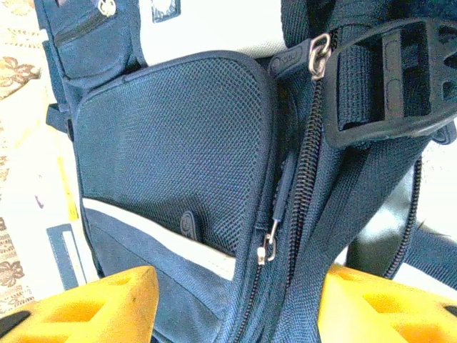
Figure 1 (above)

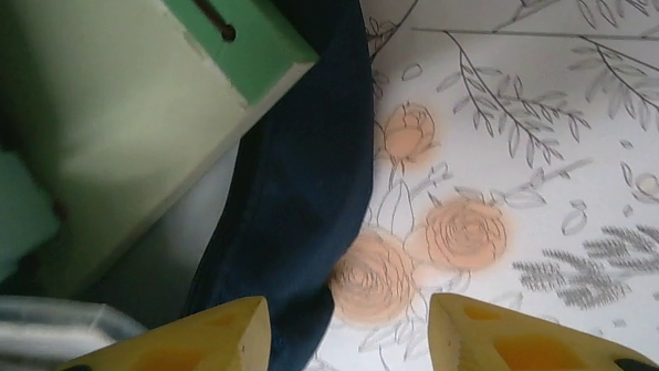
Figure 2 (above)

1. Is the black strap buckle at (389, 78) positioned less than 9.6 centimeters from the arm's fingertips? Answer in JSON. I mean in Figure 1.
{"estimate": true}
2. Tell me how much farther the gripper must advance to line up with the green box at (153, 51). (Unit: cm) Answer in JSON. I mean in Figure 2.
{"estimate_cm": 4.5}
